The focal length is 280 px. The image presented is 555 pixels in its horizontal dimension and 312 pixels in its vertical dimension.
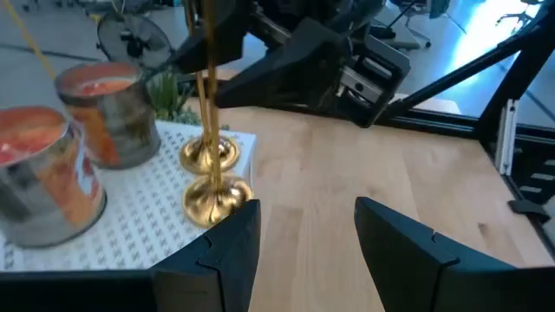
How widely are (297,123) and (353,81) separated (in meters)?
0.436

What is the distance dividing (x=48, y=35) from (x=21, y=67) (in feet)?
2.593

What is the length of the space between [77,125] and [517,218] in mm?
627

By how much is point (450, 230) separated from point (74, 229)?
48.2cm

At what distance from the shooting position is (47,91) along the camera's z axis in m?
2.112

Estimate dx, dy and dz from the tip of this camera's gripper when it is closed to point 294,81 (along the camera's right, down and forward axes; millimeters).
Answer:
(-1, -69, 74)

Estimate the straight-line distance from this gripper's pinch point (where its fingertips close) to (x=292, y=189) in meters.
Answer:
0.365

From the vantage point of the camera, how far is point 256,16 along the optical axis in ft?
0.663

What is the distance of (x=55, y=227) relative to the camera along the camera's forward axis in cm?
21.4

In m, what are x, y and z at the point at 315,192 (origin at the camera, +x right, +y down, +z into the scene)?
(0.059, 0.058, 0.470)

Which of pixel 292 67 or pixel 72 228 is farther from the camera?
pixel 72 228

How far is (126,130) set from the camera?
26.9 cm

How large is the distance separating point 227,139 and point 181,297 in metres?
0.295

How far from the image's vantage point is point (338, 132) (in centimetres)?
61.0

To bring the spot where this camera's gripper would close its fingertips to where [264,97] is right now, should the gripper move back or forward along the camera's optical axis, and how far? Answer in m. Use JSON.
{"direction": "forward", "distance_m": 0.064}

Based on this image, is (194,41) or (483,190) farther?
(483,190)

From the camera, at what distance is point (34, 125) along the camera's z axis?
0.706ft

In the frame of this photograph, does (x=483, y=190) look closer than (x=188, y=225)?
No

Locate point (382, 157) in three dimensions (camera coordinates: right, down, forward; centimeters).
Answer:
(20.4, -0.2, 55.6)

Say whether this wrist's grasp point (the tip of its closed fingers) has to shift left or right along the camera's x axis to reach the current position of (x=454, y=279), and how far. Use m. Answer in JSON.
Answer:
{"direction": "right", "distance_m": 0.024}

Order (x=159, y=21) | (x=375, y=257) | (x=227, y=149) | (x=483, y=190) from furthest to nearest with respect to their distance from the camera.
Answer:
(x=159, y=21)
(x=483, y=190)
(x=227, y=149)
(x=375, y=257)

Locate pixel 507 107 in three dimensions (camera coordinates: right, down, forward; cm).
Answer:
(46.0, -10.2, 56.0)

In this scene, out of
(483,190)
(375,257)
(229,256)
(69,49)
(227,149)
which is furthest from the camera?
(69,49)

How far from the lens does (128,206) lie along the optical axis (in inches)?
10.15

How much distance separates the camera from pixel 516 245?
0.419 metres

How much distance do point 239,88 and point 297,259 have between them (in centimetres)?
28.5

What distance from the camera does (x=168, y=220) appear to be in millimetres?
250
